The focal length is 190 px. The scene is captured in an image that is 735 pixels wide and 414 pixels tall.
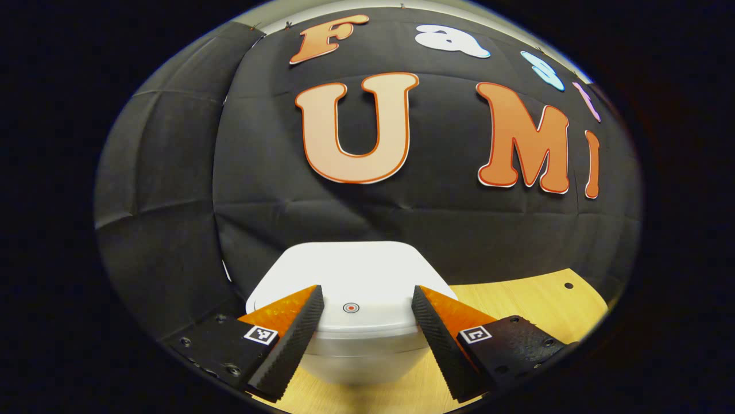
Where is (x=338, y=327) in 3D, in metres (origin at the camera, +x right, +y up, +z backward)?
(-0.022, -0.100, -0.111)

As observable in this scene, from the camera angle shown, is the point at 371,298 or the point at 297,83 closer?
the point at 371,298

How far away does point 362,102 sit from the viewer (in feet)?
1.311

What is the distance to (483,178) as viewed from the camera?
385mm

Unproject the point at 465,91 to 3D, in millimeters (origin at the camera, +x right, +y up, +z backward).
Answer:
(247, 336, -321)

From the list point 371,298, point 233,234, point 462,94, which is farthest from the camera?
point 233,234

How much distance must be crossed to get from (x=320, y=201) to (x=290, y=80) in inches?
18.71

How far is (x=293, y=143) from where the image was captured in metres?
0.481

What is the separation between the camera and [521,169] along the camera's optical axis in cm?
34.4

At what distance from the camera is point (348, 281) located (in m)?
0.183

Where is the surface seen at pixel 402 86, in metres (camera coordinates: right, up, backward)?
(0.082, 0.331, -0.338)

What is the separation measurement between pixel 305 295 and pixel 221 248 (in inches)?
22.96

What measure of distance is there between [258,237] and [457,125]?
0.693 metres

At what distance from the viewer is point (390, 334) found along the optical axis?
0.108 m

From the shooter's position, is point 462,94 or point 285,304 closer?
point 285,304

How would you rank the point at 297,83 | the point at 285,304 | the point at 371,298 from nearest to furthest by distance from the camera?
the point at 285,304, the point at 371,298, the point at 297,83

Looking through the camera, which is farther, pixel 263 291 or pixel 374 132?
pixel 374 132

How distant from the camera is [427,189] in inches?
17.05

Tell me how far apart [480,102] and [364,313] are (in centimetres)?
52.6

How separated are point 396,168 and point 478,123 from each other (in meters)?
0.250

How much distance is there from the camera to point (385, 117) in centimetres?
38.6

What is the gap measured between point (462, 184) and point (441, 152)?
0.104 meters

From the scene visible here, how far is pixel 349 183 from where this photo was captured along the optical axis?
47.9 centimetres
